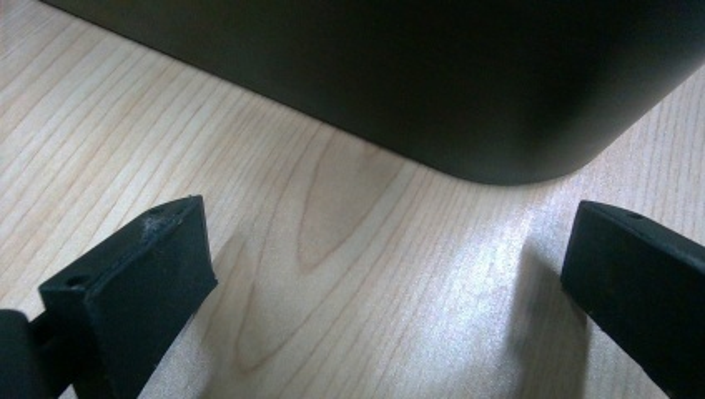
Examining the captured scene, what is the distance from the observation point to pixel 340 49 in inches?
3.31

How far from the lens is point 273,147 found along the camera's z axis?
0.365 ft

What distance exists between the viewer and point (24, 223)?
10.1 cm

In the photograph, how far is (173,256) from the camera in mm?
68

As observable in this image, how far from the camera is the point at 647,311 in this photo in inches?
2.53

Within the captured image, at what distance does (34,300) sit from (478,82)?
0.120 meters

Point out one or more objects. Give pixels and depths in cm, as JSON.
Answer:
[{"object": "counter", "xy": [350, 250], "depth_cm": 9.8}]

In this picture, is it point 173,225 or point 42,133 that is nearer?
point 173,225

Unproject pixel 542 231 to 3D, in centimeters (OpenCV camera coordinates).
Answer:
(5.3, 0.9, 10.0)

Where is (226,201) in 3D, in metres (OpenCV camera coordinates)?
(-0.036, 0.001, 0.104)

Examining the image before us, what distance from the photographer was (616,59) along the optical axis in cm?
6.2

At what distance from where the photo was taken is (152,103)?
4.66 inches

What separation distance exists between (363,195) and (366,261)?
0.020 meters

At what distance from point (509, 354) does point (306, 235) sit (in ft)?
0.194

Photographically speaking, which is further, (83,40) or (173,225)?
(83,40)

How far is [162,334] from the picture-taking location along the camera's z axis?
0.221 ft

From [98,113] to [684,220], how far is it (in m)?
0.181

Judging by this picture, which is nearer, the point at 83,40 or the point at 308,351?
the point at 308,351
